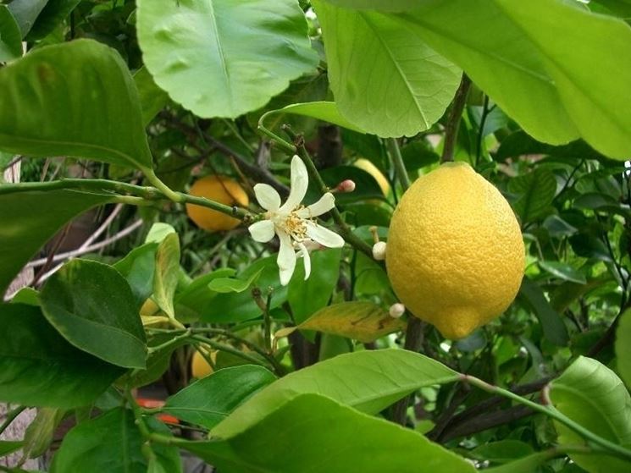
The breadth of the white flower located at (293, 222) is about 43 millimeters.
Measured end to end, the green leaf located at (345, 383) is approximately 97 millimeters.
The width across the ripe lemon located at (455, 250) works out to 62 millimeters.
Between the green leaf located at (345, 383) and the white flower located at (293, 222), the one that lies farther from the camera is the white flower.
